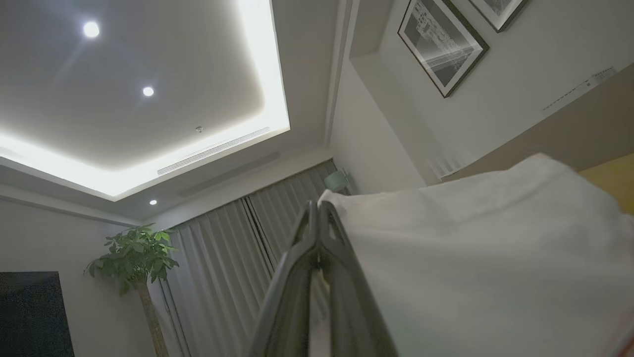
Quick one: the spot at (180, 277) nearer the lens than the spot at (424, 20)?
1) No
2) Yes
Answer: 1)
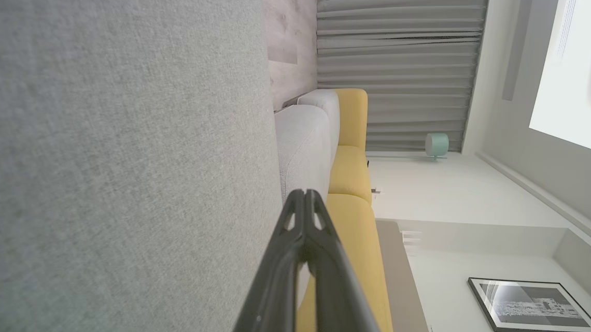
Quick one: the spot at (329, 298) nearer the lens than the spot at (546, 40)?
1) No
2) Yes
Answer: 2)
